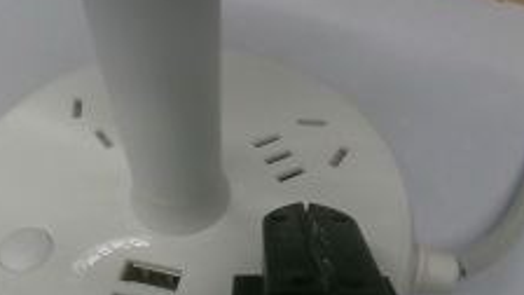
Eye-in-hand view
<question>Planning a pinch grasp on the round button seen at (x=26, y=244): how wide is it? Tell me briefly.</question>
<answer>I'd estimate 1.1 cm.</answer>
<question>depth from camera for the round button seen at (x=26, y=244)
Tell me briefly.</question>
<answer>Close to 11.9 cm.</answer>
